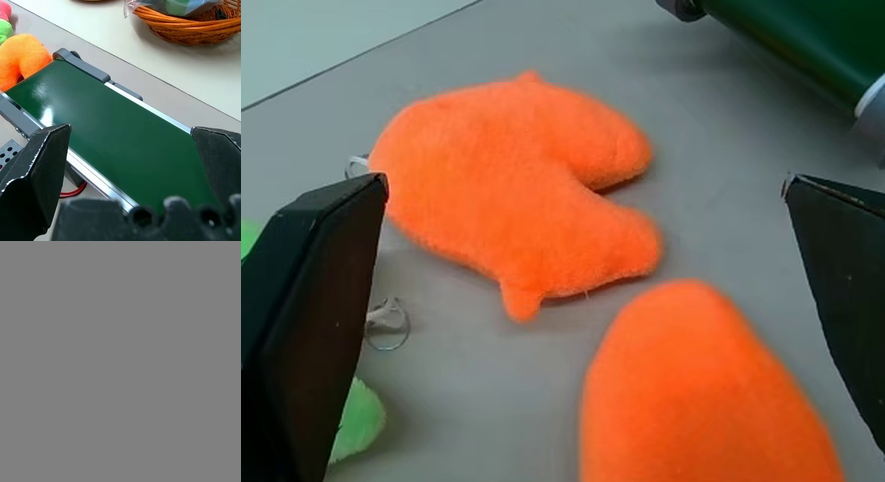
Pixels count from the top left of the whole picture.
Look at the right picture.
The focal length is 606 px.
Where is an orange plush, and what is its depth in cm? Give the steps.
Position in the image: (701, 400)
Edges: (581, 400), (808, 400)
Size in pixels = 808 - 581 = 227 px
Real size ≈ 6.3 cm
Distance = focal length · real size / size in pixels = 606 · 6.3 / 227 = 16.8 cm
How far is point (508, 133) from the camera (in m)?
0.221
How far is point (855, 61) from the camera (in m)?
0.203
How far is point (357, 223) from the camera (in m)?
0.088
